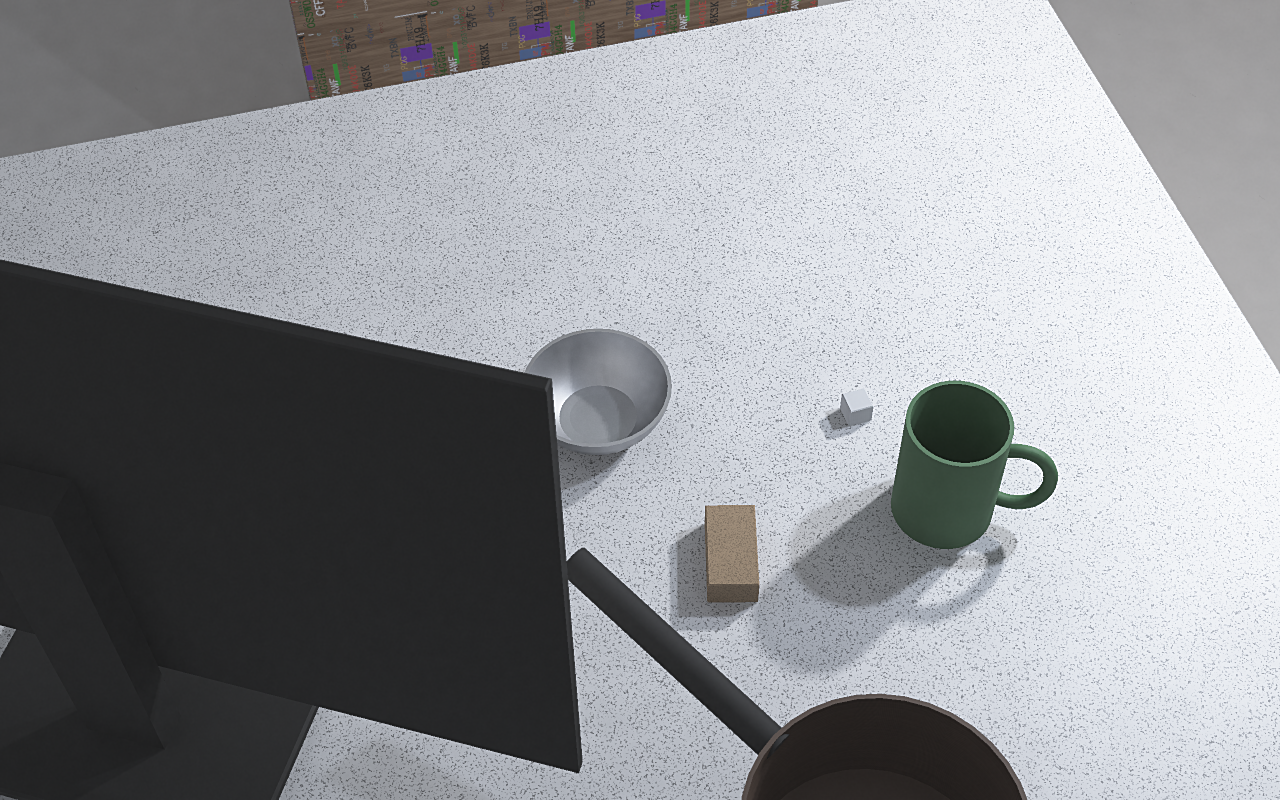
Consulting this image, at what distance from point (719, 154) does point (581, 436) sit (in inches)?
12.49

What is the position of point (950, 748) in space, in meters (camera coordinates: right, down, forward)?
(0.191, 0.214, 1.091)

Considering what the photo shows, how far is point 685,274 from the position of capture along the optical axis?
1413mm

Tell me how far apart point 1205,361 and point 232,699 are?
75.8 centimetres

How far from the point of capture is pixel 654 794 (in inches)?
44.90

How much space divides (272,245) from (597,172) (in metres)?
0.274

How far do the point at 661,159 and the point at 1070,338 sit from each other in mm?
371

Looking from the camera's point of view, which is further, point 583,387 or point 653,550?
point 583,387

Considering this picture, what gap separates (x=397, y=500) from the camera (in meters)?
0.879

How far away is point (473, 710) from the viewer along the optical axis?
1042 mm

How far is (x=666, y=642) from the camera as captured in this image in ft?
3.551

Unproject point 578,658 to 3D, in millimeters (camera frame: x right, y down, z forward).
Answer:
(-42, 175, 1202)

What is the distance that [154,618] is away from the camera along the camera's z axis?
1.065 metres

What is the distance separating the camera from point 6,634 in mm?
1218

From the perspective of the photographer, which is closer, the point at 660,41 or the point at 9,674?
the point at 9,674

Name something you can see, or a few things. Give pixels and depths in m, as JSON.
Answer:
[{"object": "mug", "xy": [957, 490], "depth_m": 1.195}, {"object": "box", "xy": [731, 553], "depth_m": 1.224}]

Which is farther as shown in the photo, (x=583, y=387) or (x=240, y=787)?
(x=583, y=387)

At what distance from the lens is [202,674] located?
1109mm
